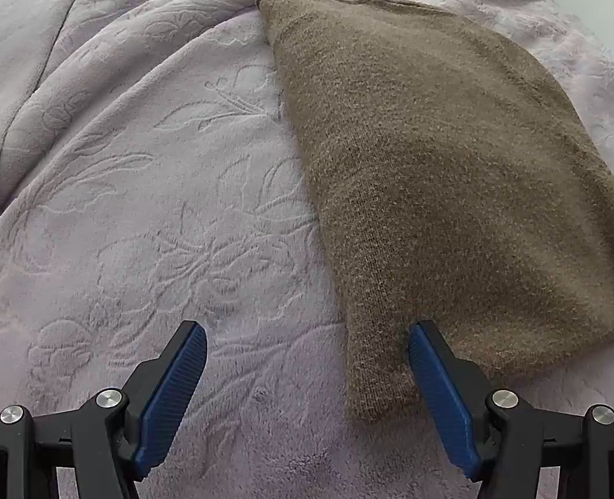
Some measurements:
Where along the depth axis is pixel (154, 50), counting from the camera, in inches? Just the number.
8.1
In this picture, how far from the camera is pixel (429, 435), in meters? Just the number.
0.125
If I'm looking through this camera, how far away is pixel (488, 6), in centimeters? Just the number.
31.0
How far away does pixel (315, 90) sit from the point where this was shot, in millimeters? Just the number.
174
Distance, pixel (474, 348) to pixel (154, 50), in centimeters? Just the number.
25.8
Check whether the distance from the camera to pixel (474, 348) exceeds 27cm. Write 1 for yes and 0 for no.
0
